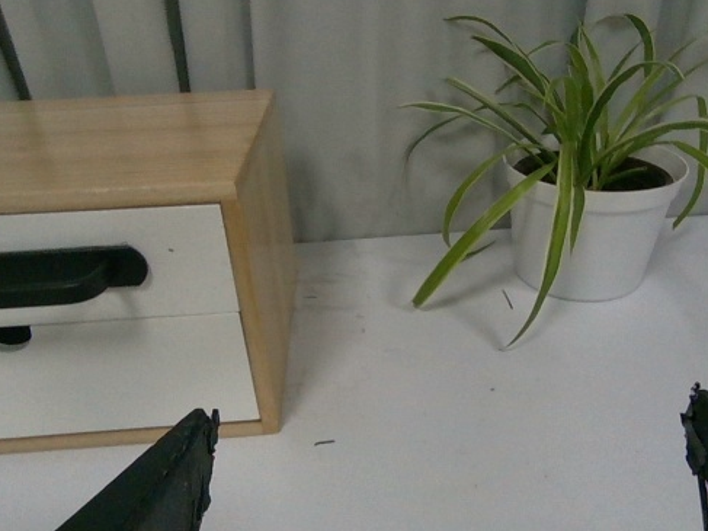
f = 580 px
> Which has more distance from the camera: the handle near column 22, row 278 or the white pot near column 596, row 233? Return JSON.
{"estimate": "white pot"}
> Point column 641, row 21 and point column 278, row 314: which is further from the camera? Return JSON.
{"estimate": "point column 641, row 21"}
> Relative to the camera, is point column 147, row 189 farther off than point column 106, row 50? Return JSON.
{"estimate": false}
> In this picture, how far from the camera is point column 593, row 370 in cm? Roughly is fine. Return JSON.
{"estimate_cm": 50}
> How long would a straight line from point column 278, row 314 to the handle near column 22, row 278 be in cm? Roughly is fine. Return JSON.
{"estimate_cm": 19}
